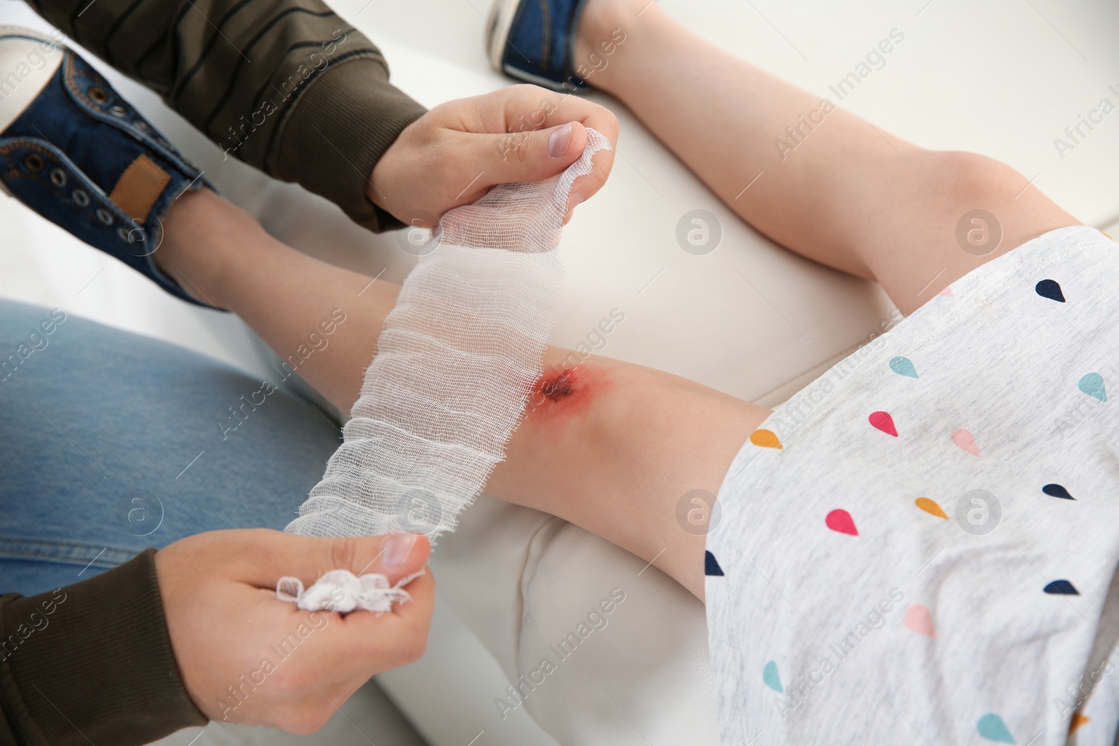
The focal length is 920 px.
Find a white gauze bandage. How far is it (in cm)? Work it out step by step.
Pixel: (451, 368)
Endpoints: (361, 533), (589, 130)
Size in pixels = sqrt((589 - 361)^2 + (533 - 130)^2) = 463 px
Physical size ≈ 24.0 cm
Distance from the camera = focal length * physical size / size in pixels = 920 * 24.0 / 463 = 47.7 cm
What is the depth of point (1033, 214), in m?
0.49
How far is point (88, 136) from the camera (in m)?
0.62
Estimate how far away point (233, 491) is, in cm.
52.0
